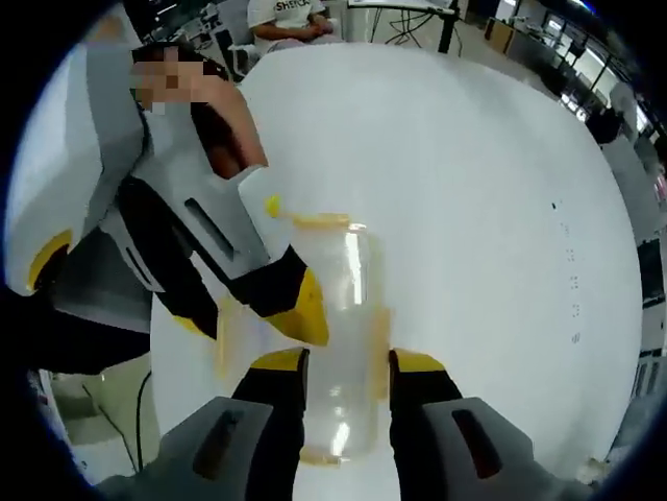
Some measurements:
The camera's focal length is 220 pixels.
Question: How far are the container at [339, 344] and the side latch at [224, 334] from each other? [cm]
Answer: about 12.2 centimetres

Question: In three-dimensional space, how far apart are point [381, 262] and point [501, 391]? [cm]
Answer: about 20.9 centimetres

Question: Report the depth value at the container at [339, 344]. [cm]
Answer: about 19.3 centimetres

Question: What's the camera's distance to point [302, 120]? [cm]
Answer: about 28.1 centimetres

Question: Give me the depth of the side latch at [224, 334]. [cm]
Answer: about 20.0 centimetres

